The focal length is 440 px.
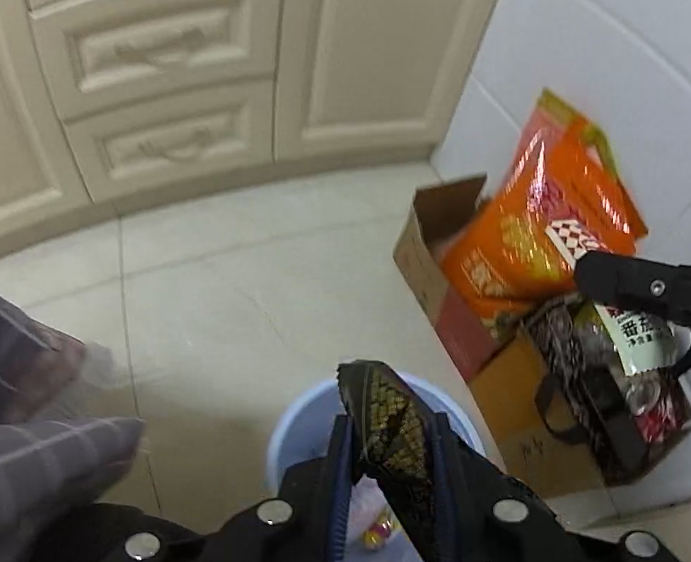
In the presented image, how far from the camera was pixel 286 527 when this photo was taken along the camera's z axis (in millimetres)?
70

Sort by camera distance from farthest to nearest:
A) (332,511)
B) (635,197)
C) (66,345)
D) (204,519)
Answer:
1. (204,519)
2. (635,197)
3. (66,345)
4. (332,511)

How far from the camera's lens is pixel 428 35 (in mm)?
748

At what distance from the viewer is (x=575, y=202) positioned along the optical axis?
604 mm

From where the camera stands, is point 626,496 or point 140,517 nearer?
point 140,517

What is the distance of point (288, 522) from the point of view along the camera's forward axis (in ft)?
0.23

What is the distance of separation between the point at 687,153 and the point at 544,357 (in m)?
0.35

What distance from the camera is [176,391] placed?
70.8cm

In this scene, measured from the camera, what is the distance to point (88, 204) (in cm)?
80.9

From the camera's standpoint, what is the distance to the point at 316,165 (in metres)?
0.98

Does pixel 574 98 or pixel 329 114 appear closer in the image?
pixel 574 98

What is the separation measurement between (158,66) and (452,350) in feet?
2.40

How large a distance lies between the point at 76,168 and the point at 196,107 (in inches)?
10.59

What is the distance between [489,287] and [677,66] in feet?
1.57

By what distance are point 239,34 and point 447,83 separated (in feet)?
1.52

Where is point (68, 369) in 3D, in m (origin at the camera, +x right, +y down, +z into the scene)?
(-0.215, 0.062, 0.282)

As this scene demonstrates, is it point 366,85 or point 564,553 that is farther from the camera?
point 366,85

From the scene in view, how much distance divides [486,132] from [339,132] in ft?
1.03

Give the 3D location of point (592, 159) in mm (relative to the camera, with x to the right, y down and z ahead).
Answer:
(375, -197, 579)

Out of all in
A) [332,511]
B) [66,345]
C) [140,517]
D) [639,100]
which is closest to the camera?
[332,511]

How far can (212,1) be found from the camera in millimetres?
565

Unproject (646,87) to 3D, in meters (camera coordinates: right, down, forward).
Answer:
(0.417, -0.291, 0.469)

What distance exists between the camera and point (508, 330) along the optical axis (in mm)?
754
